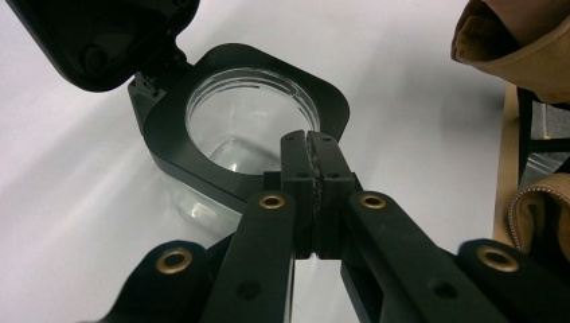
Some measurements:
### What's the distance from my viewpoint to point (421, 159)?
It's roughly 23.3 centimeters from the lens.

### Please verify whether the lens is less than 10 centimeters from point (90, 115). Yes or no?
No.

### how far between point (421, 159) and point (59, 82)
Around 28.0 centimeters.

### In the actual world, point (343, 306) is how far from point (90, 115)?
Close to 20.9 centimeters.

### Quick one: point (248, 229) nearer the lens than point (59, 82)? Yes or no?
Yes.

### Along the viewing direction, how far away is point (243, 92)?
The camera is 15.2 centimeters from point (243, 92).

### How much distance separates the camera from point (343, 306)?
It's about 16.9 centimeters away.

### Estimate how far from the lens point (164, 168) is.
The depth is 11.4 centimeters.

